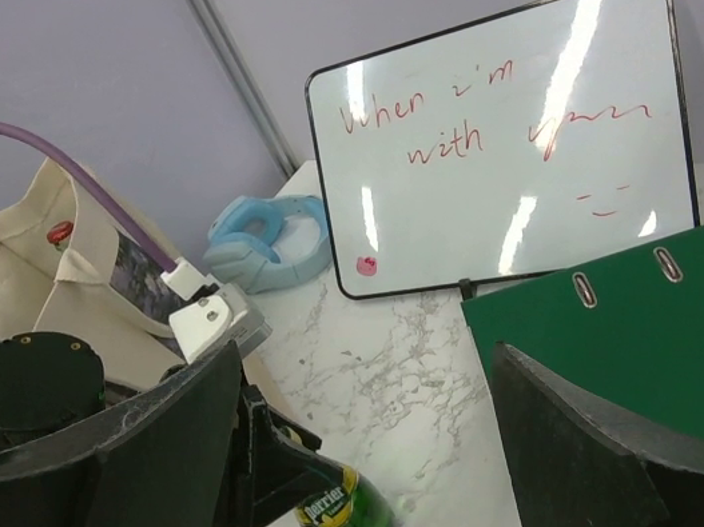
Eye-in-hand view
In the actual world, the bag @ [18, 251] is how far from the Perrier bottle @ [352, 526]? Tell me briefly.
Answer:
I get 49 centimeters.
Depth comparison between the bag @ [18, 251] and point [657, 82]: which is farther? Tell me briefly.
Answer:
The bag @ [18, 251], I'd say.
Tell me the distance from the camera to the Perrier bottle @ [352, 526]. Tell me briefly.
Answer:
I'd say 39 centimeters.
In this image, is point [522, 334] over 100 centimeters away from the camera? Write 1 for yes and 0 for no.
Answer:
0
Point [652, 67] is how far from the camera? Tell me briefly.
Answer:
About 53 centimeters from the camera.
